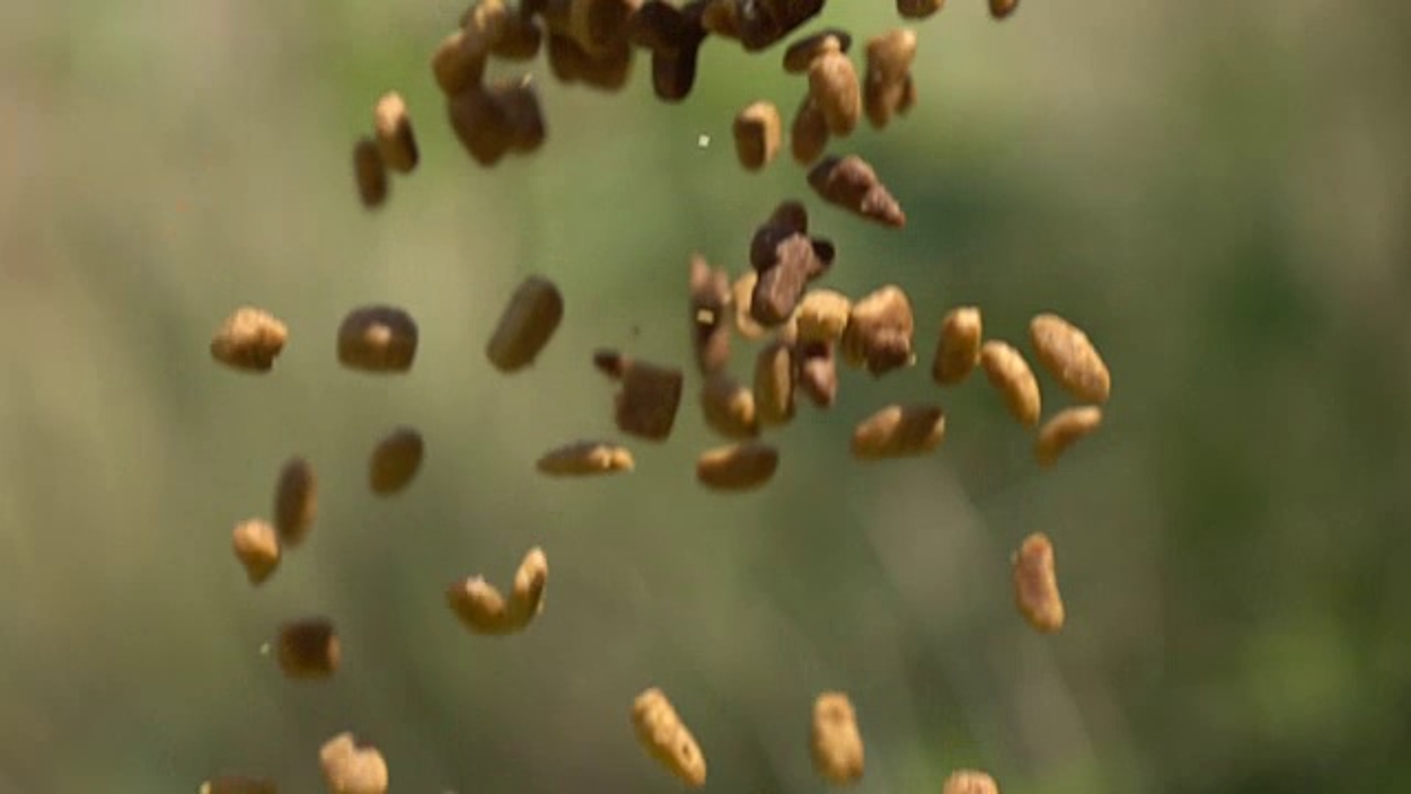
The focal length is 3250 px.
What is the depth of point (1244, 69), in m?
0.60
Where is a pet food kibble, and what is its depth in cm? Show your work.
Position in the image: (1037, 585)
Opposite edges: (1032, 534), (1043, 631)
Span in the image = sqrt((1043 - 1032)^2 + (631 - 534)^2) = 98 px
Actual span: about 1.4 cm
Distance from the camera = focal length * actual span / span in the image = 3250 * 1.4 / 98 = 46.4 cm
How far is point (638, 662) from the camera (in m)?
0.58
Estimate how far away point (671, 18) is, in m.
0.43
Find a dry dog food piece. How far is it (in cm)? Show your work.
Position in the image: (708, 316)
Opposite edges: (699, 254), (713, 371)
Span in the image = sqrt((713 - 699)^2 + (371 - 254)^2) = 118 px
Actual span: about 1.7 cm
Distance from the camera = focal length * actual span / span in the image = 3250 * 1.7 / 118 = 46.8 cm
